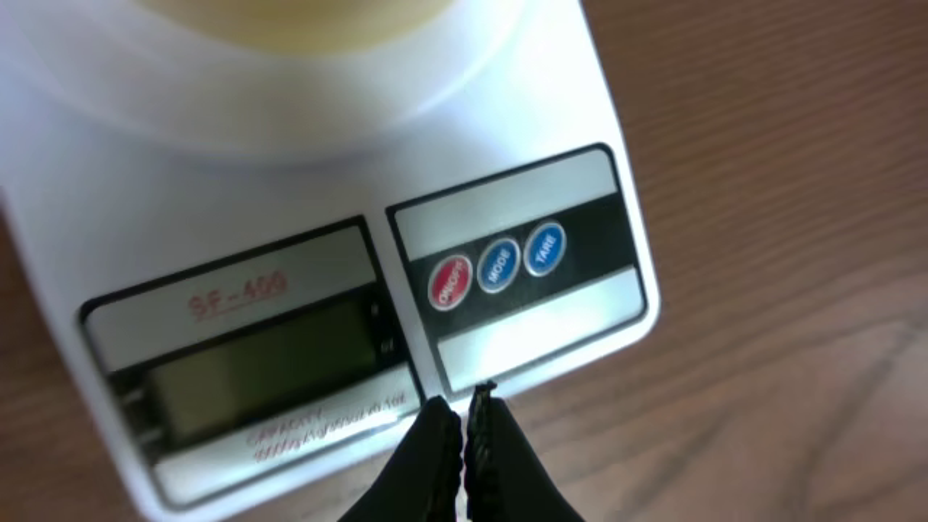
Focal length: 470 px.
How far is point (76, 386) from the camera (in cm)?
12.3
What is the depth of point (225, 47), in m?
0.102
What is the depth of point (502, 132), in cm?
12.8
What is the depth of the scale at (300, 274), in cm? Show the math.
True span ≈ 15.1 cm
Opposite edges: (32, 285), (608, 97)
Span in pixels = √((608 − 32)² + (285 − 97)²) = 606 px
Distance from the camera = focal length × true span ÷ span in pixels = 470 × 15.1 ÷ 606 = 11.7 cm
